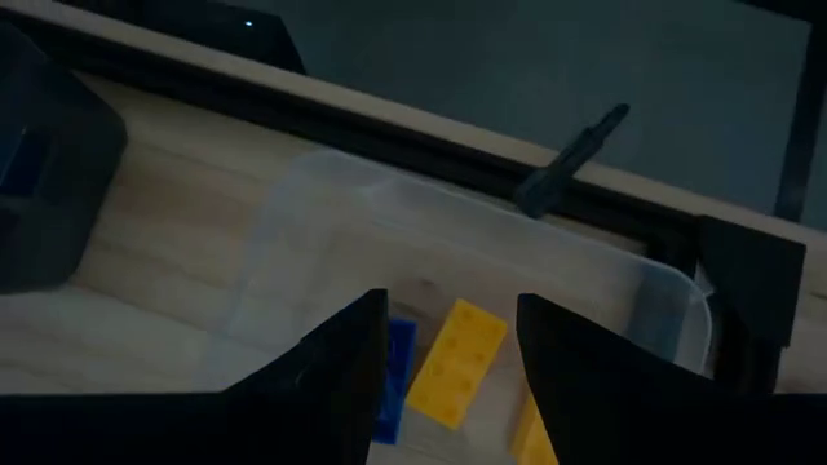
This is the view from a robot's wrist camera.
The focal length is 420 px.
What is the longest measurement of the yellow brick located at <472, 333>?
~6.3 centimeters
